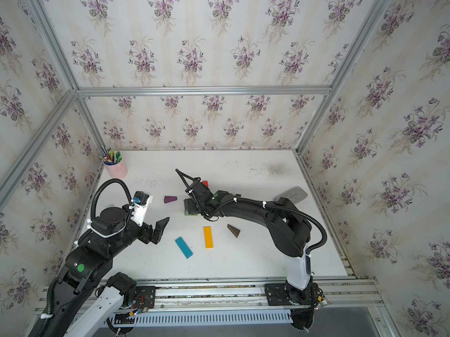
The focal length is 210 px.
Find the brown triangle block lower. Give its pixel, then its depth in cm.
(236, 232), 88.2 cm
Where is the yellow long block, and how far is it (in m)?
(207, 230), 0.907 m
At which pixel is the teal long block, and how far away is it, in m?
(179, 241), 0.871 m
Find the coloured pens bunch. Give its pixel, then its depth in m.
(109, 157), 1.041 m
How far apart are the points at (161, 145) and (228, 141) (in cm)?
40.4
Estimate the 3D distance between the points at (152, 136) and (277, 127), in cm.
71.7
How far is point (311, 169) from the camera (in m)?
1.188
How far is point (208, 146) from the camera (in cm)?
124.7
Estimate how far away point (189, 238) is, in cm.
88.8
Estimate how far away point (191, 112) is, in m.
1.079
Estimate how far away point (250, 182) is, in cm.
109.6
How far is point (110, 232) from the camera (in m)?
0.463
